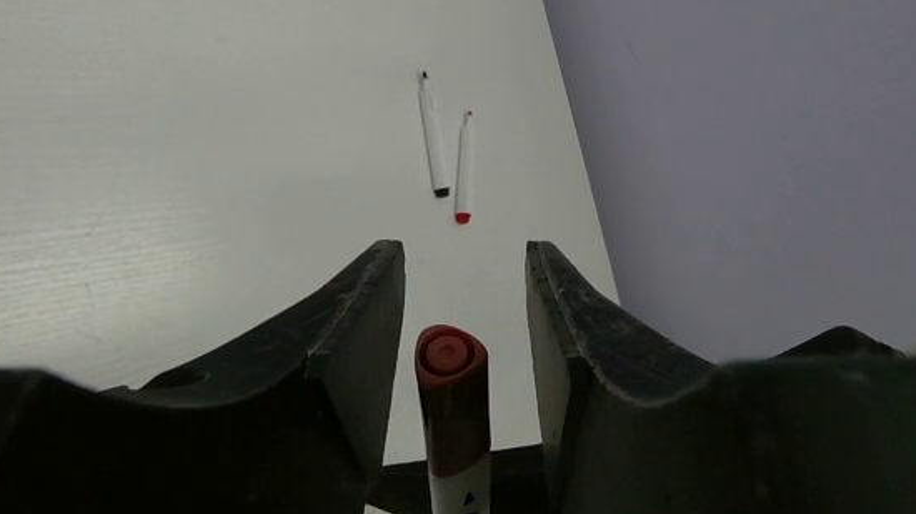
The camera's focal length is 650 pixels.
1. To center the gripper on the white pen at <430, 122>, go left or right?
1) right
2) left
2) left
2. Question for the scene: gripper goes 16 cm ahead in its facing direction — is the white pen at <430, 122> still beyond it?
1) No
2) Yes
2) Yes
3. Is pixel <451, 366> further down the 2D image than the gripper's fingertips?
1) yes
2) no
1) yes
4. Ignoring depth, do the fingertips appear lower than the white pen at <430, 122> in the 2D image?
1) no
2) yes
2) yes
